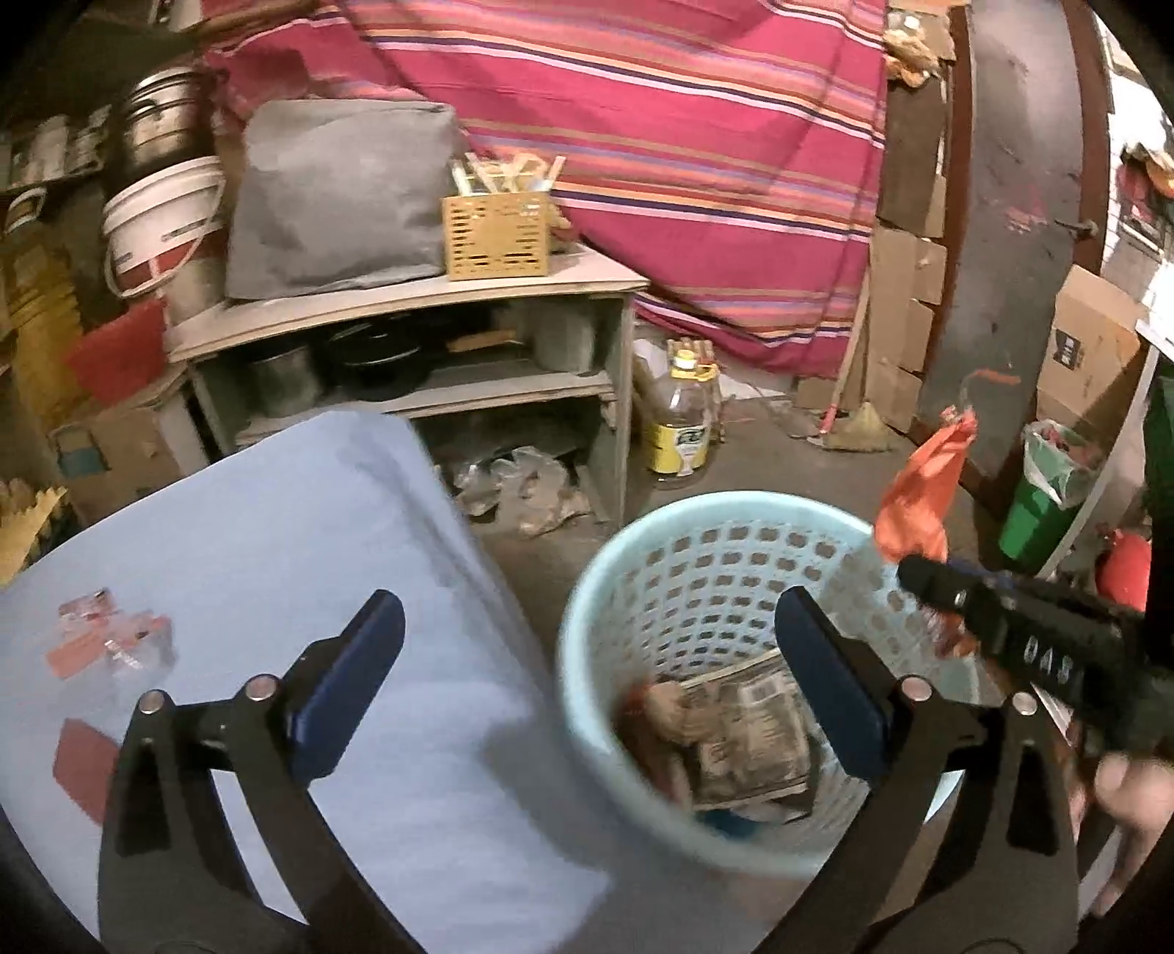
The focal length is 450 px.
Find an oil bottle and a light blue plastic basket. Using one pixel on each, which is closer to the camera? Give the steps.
Oil bottle: pixel (679, 428), depth ≈ 100.2 cm
Light blue plastic basket: pixel (679, 594), depth ≈ 32.5 cm
Comparison: 32.5 < 100.2
Answer: light blue plastic basket
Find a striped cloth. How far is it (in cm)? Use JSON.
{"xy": [719, 133], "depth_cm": 81.5}
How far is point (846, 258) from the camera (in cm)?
112.4
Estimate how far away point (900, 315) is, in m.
1.208
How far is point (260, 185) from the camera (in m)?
0.479
